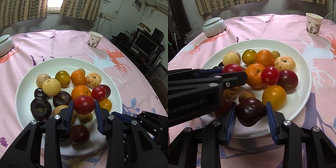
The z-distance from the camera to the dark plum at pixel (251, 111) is 4.1 inches.
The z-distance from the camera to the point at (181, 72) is 4.2 inches.
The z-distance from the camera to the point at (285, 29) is 14.0 inches.
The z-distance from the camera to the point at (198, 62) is 12.6 inches.
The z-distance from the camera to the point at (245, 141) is 5.6 inches.
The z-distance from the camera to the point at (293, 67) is 7.3 inches.
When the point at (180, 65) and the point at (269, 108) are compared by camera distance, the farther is the point at (180, 65).
